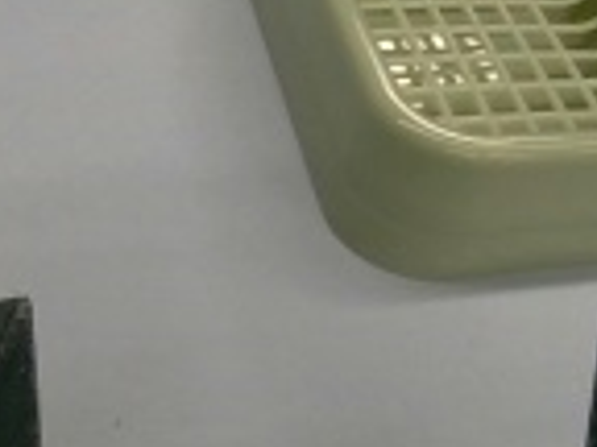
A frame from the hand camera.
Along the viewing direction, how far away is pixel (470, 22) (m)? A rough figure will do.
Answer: Around 0.22m.
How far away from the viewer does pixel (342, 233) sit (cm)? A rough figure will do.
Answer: Around 19cm.
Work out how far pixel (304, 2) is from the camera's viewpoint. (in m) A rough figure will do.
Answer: Around 0.20m.
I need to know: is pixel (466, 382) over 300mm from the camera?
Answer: No.
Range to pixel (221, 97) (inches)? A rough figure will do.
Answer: Around 8in.
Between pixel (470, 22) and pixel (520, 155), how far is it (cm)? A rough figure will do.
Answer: Around 6cm.
